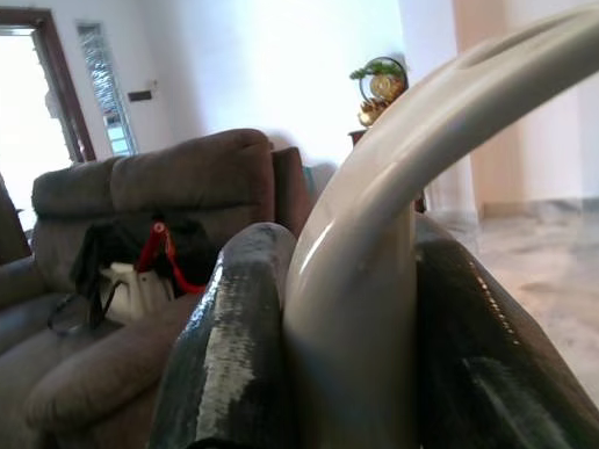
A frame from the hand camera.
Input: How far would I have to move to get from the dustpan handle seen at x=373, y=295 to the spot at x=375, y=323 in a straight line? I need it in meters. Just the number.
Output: 0.004
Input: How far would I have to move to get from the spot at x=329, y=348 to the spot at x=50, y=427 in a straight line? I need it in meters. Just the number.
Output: 0.967
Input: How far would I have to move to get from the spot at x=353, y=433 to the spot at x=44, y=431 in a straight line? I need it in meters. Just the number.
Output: 1.011
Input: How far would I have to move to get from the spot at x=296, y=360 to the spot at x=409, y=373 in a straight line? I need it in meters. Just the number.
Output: 0.016
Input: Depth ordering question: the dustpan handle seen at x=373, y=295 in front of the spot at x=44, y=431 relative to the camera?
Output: yes
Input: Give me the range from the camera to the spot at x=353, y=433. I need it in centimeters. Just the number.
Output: 6.7
